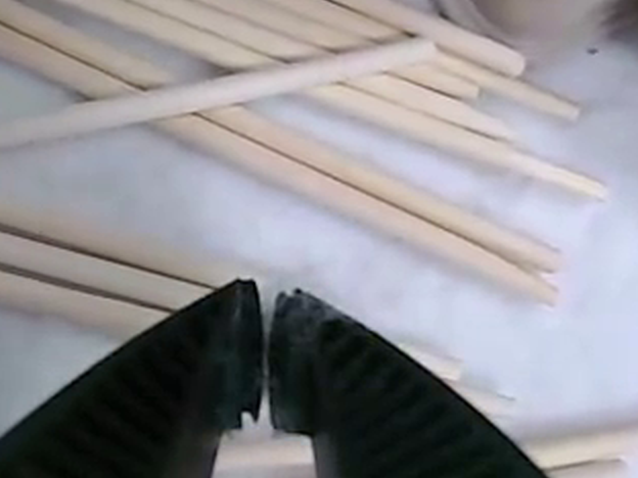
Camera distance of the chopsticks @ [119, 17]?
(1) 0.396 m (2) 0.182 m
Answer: 2
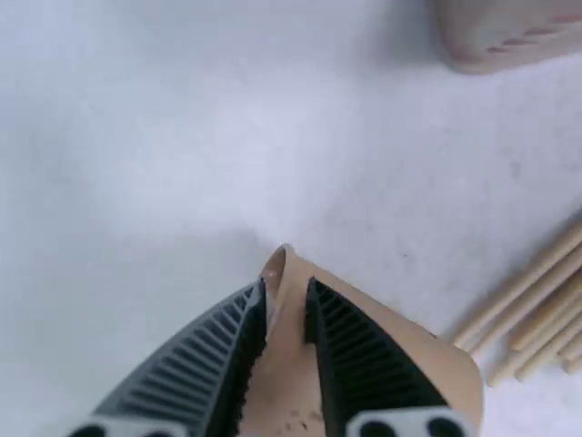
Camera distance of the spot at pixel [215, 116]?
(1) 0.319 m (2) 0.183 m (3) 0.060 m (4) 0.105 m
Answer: 2
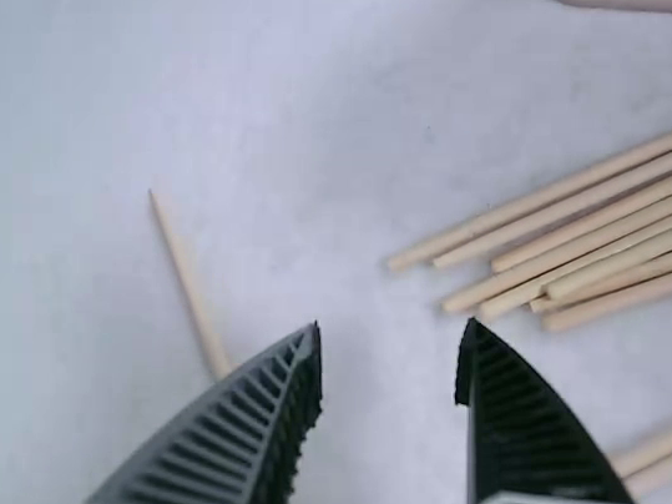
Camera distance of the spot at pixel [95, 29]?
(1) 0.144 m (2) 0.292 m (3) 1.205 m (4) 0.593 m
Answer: 2
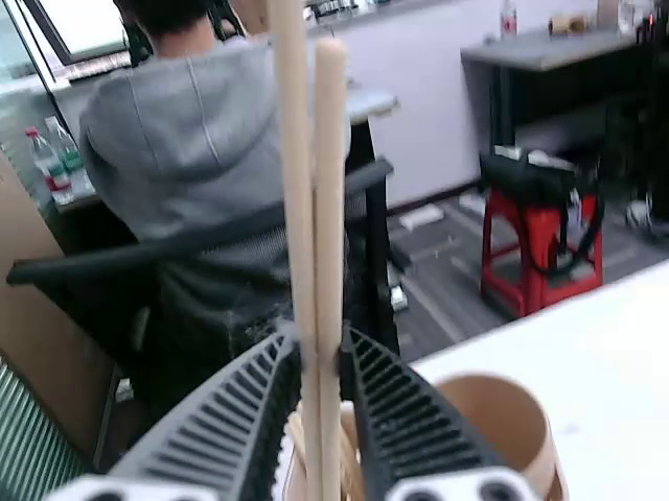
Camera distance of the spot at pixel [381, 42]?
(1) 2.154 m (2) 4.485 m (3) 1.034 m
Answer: 1
